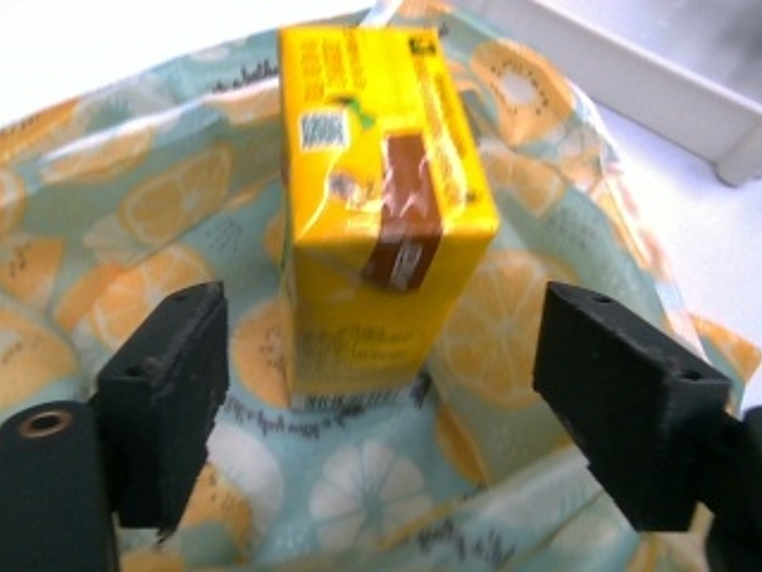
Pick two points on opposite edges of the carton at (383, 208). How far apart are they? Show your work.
Physical size ≈ 3.9 cm
Opposite edges: (290, 212), (495, 205)
Size in the image = sqrt((495 - 290)^2 + (212 - 205)^2) = 205 px
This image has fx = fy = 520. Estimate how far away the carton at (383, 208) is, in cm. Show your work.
Distance = focal length * physical size / size in the image = 520 * 3.9 / 205 = 9.9 cm
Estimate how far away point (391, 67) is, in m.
0.116
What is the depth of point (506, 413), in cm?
15.6
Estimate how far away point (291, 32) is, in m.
0.120
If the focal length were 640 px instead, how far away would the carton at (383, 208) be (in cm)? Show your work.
Distance = focal length * physical size / size in the image = 640 * 3.9 / 205 = 12.2 cm
